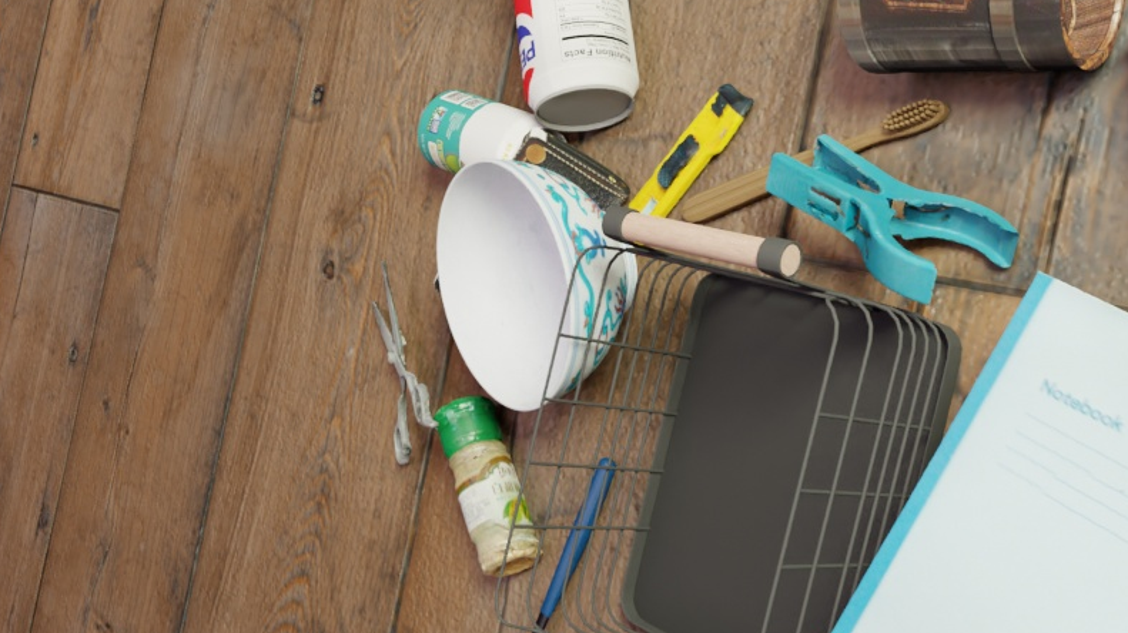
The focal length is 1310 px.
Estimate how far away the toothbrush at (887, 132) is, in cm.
70.8
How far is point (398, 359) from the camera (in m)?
0.874
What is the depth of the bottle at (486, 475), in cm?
81.8
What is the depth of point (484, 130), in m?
0.826
